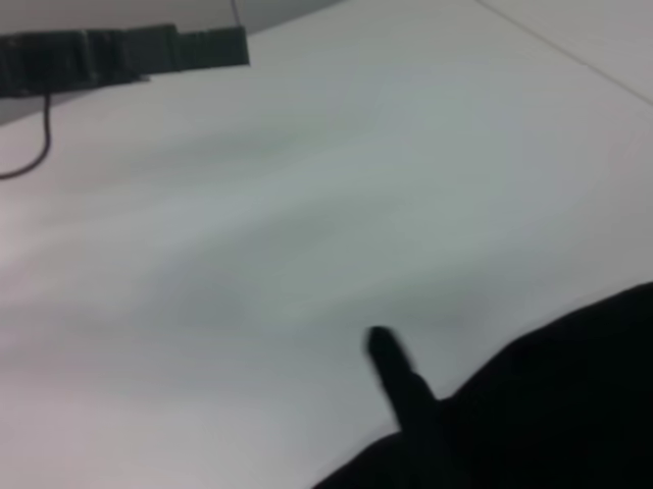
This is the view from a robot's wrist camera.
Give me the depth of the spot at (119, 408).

I'd say 35.1 cm.

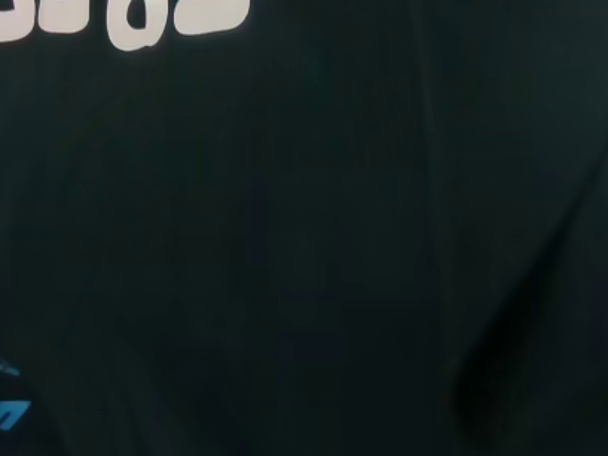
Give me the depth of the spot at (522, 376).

I'd say 21.0 cm.

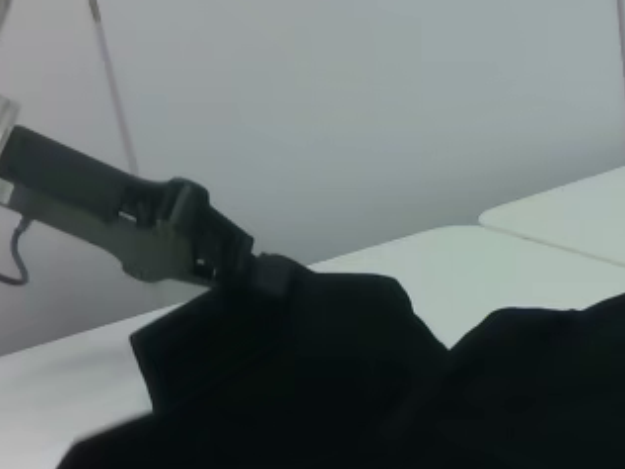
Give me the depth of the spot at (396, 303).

I'd say 57.2 cm.

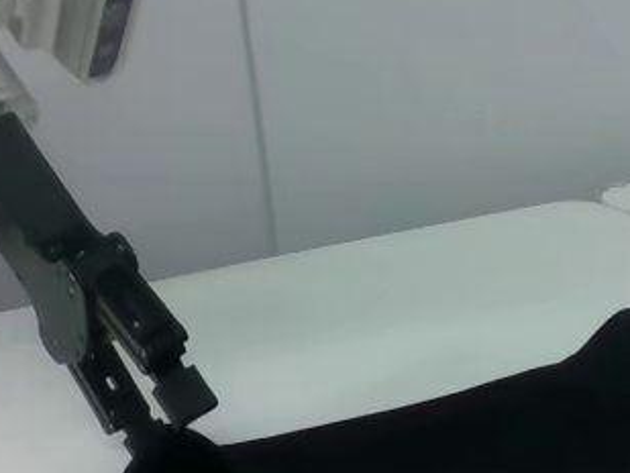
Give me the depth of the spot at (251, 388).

I'd say 59.3 cm.

